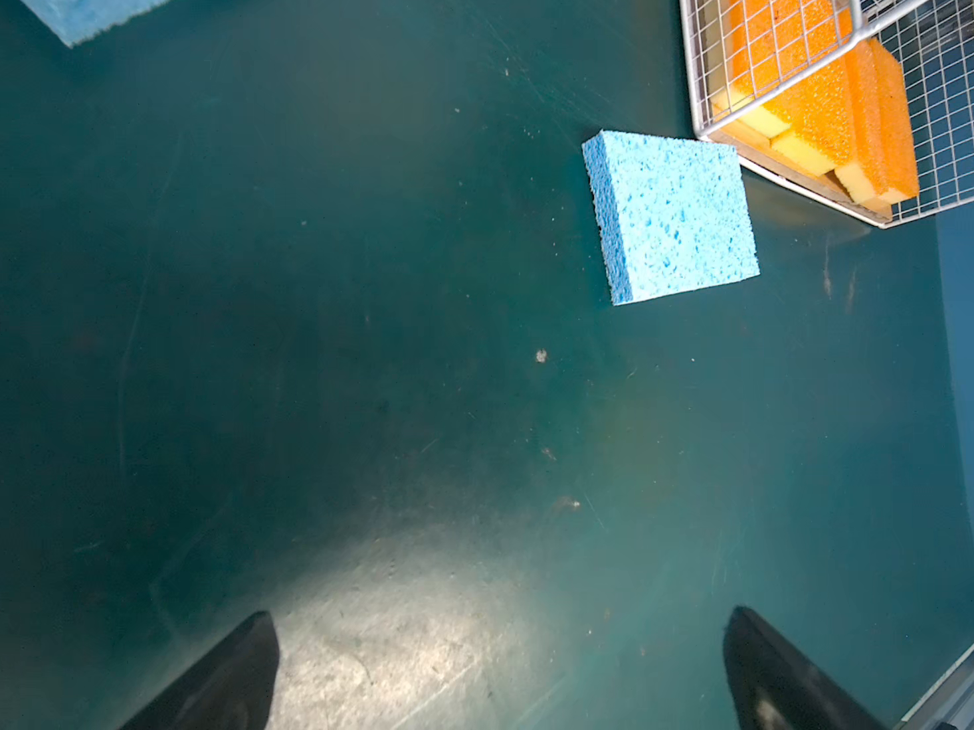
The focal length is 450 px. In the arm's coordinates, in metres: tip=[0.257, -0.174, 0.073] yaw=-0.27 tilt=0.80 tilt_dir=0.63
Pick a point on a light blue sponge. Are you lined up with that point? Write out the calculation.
Light blue sponge: pixel (670, 202)
Spot straight below the gripper: (390, 557)
Error right in the image: about 0.135 m
Error up in the image: about 0.145 m
Image right, in the arm's axes = (cos(yaw), sin(yaw)) = (cos(-0.27), sin(-0.27)) = (0.964, -0.267)
Image up, in the arm's axes = (-sin(yaw), cos(yaw)) = (0.267, 0.964)
Move = error right * image right + error up * image up = 0.135 * (0.964, -0.267) + 0.145 * (0.267, 0.964) = (0.169, 0.104) m
Goal = tip + move = (0.257, -0.174) + (0.169, 0.104) = (0.426, -0.070) m
Distance to move = sqrt(0.169^2 + 0.104^2) = 0.198 m
Lined up (within 0.02 m)? 0.198 >= 0.02, so no
